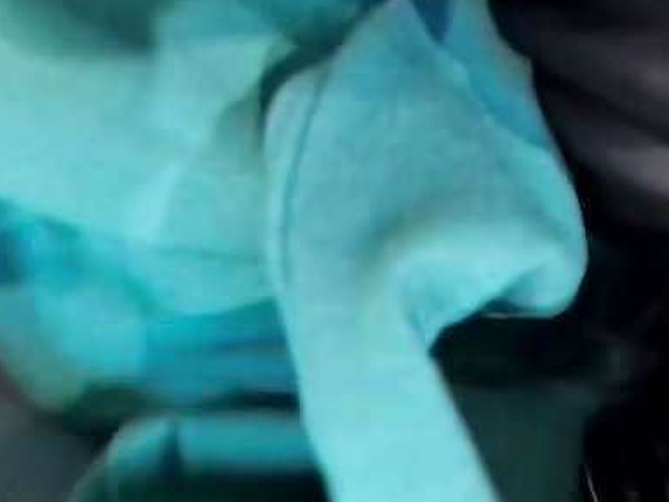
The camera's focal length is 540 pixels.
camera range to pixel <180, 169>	2.9 inches
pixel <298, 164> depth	2.5 inches
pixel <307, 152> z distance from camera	2.5 inches
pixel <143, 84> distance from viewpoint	2.8 inches
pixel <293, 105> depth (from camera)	2.5 inches
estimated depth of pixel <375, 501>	2.2 inches
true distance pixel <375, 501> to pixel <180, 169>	1.8 inches
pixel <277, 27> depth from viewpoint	2.9 inches
